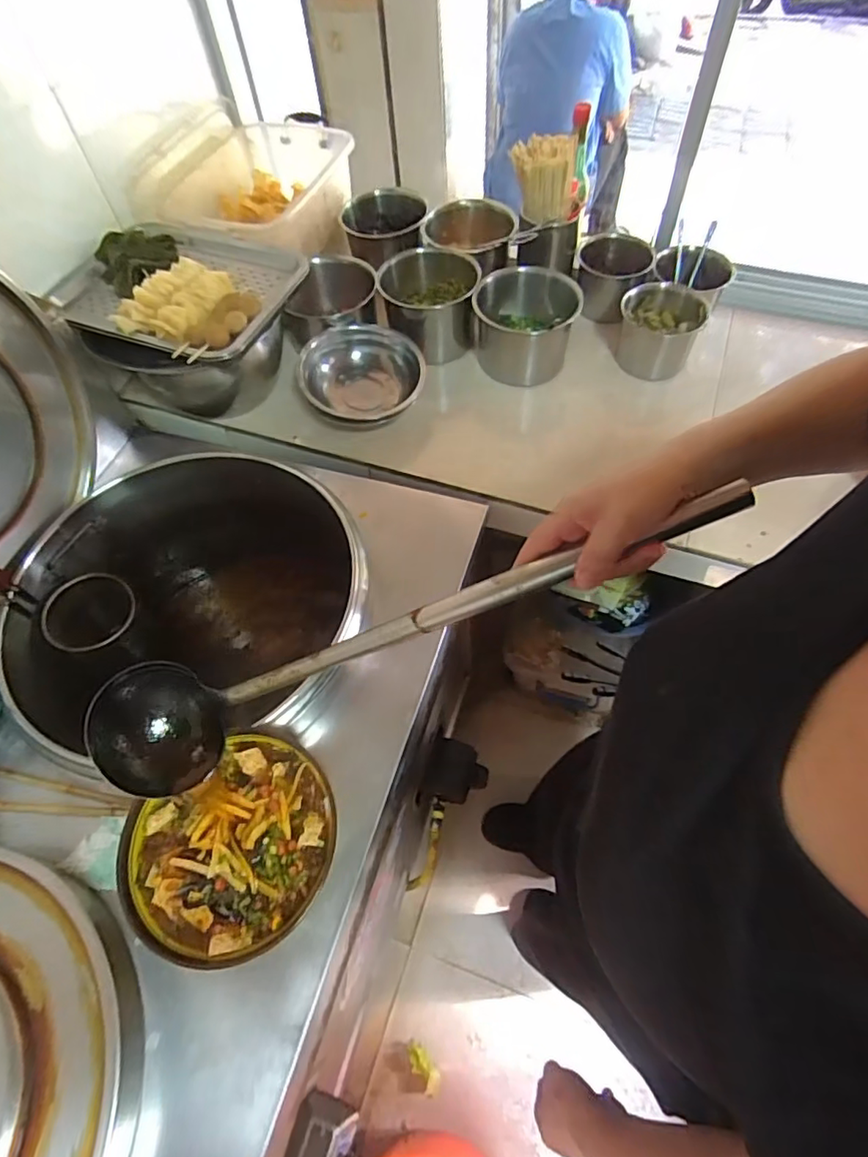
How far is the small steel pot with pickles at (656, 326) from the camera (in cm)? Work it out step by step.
Opposite edges: (661, 282), (661, 381)
Real span: about 17.6 cm
Span in the image = 381 - 282 = 99 px
Focal length: about 560 px
Depth = focal length * real span / span in the image = 560 * 17.6 / 99 = 99.6 cm
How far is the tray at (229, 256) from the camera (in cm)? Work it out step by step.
Opposite edges: (74, 269), (277, 316)
Real span: about 31.9 cm
Span in the image = sqrt((277 - 74)^2 + (316 - 269)^2) = 208 px
Depth = focal length * real span / span in the image = 560 * 31.9 / 208 = 85.9 cm
